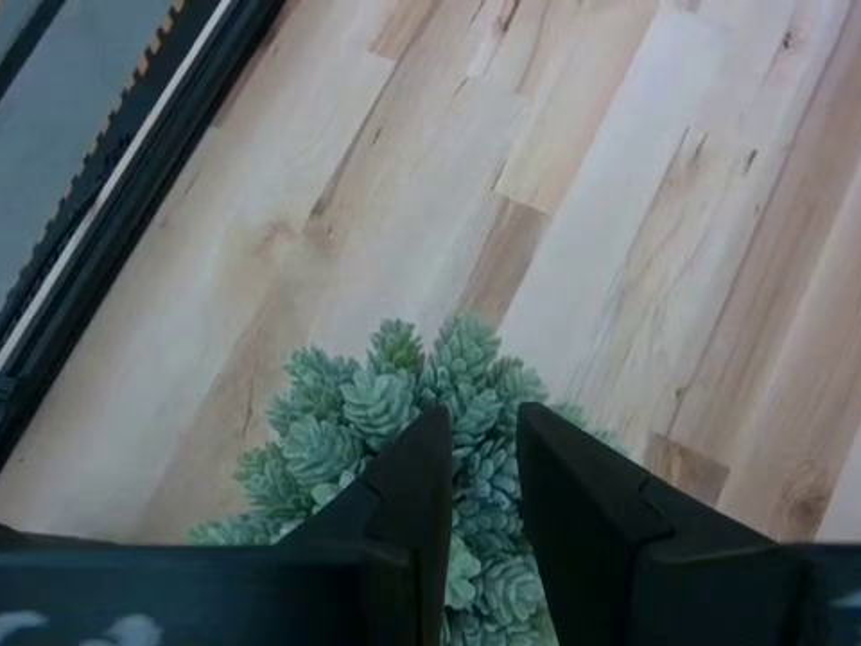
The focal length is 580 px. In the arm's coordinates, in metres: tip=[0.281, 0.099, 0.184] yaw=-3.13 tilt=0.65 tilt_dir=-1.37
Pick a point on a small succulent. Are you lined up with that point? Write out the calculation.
Small succulent: pixel (386, 404)
Spot straight below the gripper: (498, 459)
Gap right in the image ≈ -0.033 m
Gap up in the image ≈ 0.016 m
Image right, in the arm's axes = (cos(yaw), sin(yaw)) = (cos(-3.13), sin(-3.13)) = (-1.000, -0.012)
Image up, in the arm's axes = (-sin(yaw), cos(yaw)) = (0.012, -1.000)
Move = gap right · image right + gap up · image up = -0.033 · (-1.000, -0.012) + 0.016 · (0.012, -1.000) = (0.033, -0.016) m
Target = tip + move = (0.281, 0.099) + (0.033, -0.016) = (0.314, 0.083) m
Length of the move = √(0.033² + (-0.016)²) = 0.037 m
Lined up (within 0.02 m)? 0.037 ≥ 0.02, so no
